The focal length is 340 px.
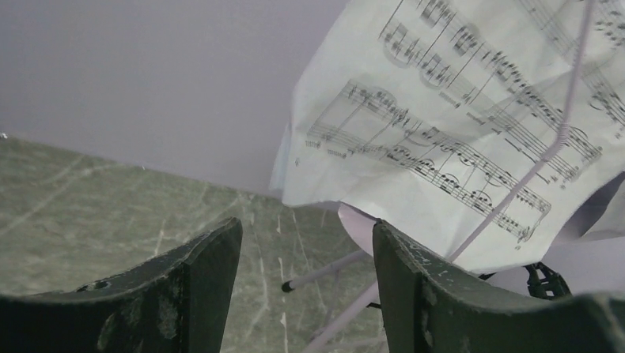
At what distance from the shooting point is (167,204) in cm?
64.7

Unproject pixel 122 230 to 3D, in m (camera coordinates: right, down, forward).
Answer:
(-0.316, 0.090, 0.571)

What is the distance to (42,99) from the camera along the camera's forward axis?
22.55 inches

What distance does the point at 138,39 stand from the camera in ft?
1.739

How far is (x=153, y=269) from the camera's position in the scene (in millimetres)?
87

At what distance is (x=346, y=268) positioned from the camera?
0.729 m

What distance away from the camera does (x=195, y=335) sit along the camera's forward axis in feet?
0.310

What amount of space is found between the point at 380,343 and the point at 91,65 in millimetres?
690

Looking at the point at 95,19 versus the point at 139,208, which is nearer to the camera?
the point at 95,19

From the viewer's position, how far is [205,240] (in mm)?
111

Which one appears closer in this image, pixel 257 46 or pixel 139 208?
pixel 257 46

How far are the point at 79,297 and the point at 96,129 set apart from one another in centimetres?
66.6

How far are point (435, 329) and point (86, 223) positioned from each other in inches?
24.47

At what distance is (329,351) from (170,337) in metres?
0.565

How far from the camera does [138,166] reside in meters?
0.678

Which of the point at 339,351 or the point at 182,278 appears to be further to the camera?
the point at 339,351

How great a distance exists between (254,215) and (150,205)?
0.200 meters

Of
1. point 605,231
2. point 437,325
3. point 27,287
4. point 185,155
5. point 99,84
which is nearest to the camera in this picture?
point 437,325

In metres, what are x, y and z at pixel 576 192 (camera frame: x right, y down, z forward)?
(0.171, 0.010, 0.215)

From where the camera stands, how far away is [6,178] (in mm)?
549

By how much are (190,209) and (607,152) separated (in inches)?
24.48

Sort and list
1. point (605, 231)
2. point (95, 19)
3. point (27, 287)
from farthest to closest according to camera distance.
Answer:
point (95, 19) → point (27, 287) → point (605, 231)

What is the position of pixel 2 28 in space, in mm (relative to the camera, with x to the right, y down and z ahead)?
(-440, -210, 497)
